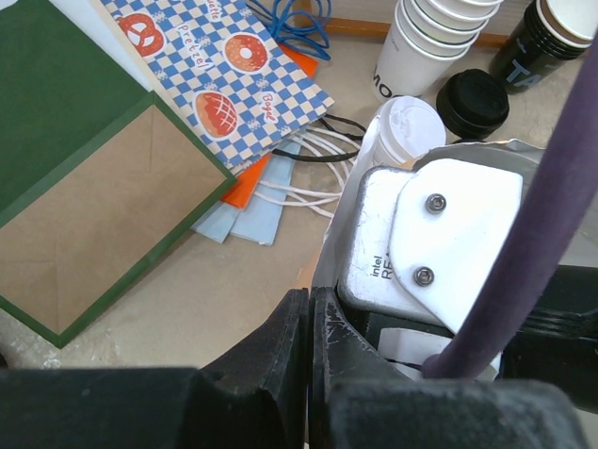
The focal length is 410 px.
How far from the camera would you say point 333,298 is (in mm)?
127

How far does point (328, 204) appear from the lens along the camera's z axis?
441mm

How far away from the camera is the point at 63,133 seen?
1.248 feet

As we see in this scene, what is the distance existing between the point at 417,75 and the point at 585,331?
361 mm

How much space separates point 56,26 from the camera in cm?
40.0

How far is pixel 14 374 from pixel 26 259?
36.1cm

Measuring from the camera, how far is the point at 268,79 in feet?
1.41

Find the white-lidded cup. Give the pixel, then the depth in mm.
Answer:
[407,119], 441 mm

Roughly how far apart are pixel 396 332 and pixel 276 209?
327mm

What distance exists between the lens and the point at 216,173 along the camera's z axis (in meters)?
0.38

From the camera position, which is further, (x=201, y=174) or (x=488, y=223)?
(x=201, y=174)

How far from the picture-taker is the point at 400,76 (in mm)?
444

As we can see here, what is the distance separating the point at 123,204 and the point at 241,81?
6.76 inches

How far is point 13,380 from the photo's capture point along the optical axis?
0.114 ft

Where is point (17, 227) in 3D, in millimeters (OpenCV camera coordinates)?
(-222, 3, 337)

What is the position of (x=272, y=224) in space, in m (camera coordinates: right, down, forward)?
(-0.026, 0.000, 0.418)

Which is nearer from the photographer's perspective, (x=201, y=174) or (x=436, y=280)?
(x=436, y=280)

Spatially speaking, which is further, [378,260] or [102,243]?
[102,243]
